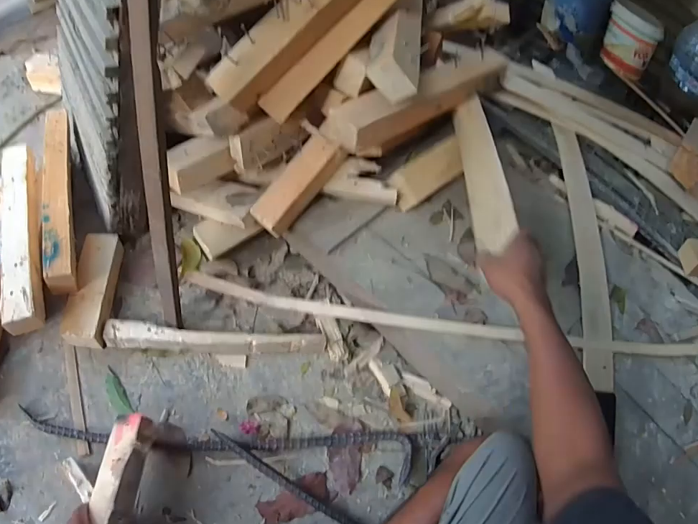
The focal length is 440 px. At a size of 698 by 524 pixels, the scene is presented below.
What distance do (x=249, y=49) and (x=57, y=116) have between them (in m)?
0.602

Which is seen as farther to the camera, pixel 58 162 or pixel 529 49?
pixel 529 49

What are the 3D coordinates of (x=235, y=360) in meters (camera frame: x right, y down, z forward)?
(-0.206, 0.189, 0.802)

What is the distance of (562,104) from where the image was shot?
1.242 metres

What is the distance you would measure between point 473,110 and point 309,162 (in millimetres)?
373

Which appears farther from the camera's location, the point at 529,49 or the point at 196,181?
the point at 529,49

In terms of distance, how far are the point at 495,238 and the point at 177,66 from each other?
58.9 cm

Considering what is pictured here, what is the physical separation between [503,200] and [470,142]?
7.50 inches

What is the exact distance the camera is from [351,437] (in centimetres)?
75.7

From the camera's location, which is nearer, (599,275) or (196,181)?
(196,181)

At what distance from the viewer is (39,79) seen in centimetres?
107.5

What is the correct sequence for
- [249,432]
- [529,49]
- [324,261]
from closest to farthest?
[249,432], [324,261], [529,49]

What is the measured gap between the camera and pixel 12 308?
617 mm

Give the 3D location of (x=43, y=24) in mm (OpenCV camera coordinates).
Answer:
(-1367, -1097, 1455)

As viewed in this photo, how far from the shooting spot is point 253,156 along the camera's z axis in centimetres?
79.9

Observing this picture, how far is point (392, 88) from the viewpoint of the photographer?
666 millimetres

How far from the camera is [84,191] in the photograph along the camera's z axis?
999 mm

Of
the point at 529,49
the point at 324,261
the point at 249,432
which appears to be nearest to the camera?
the point at 249,432

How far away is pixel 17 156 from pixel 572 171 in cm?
138.9

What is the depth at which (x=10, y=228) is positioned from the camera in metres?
0.703

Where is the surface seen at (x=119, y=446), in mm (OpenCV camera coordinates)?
(-339, 309, 591)

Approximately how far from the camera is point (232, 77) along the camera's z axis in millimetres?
653

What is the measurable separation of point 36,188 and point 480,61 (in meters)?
1.072
